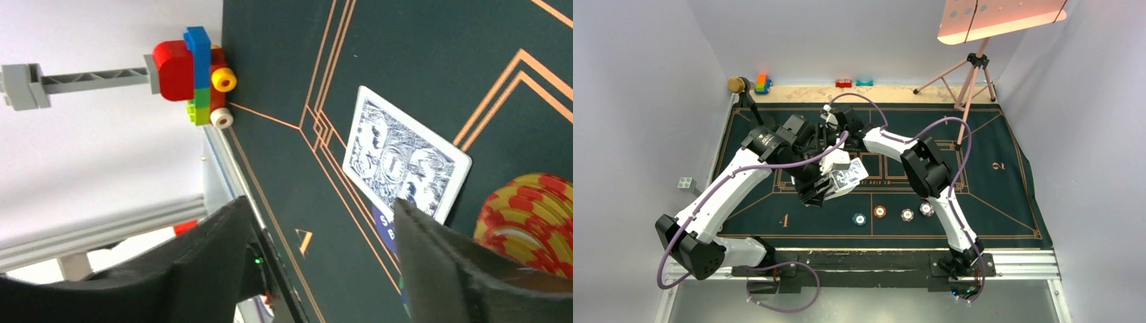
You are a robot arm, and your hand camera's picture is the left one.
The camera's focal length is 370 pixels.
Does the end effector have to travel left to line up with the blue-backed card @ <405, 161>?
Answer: no
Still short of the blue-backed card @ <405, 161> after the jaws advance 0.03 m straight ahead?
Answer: yes
